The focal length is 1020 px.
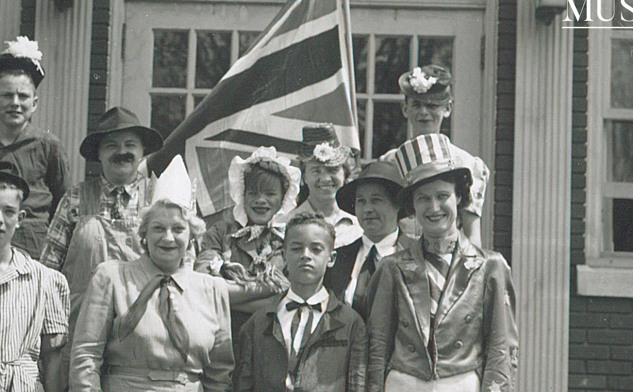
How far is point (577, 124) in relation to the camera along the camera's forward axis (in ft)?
21.4

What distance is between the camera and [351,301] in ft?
14.7

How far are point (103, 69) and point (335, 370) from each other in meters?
3.36

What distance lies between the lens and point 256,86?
5.61 metres

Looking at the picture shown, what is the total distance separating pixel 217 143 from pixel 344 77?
0.77 m

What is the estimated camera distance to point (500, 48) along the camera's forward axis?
21.6ft

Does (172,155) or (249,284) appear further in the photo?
(172,155)

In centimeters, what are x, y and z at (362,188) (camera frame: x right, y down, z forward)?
(21, -3, 469)

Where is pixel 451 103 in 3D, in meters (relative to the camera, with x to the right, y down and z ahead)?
(0.84, -0.58, 6.45)

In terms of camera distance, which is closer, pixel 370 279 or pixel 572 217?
pixel 370 279

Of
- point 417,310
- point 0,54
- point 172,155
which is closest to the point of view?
point 417,310

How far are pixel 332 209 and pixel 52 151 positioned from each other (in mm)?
1350

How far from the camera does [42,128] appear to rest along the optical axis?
237 inches

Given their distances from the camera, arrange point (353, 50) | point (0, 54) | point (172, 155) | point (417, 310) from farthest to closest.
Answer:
point (353, 50) > point (172, 155) > point (0, 54) > point (417, 310)

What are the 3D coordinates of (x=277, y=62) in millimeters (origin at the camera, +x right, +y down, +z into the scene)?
(-212, -727, 5631)

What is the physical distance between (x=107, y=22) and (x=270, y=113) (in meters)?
1.64

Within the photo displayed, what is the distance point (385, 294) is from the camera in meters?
3.97

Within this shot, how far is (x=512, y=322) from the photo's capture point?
395 centimetres

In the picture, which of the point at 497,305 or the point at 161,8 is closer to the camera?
the point at 497,305

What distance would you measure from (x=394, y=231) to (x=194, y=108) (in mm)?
2168

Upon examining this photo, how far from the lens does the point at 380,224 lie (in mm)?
4670

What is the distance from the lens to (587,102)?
260 inches

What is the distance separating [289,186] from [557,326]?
243 centimetres
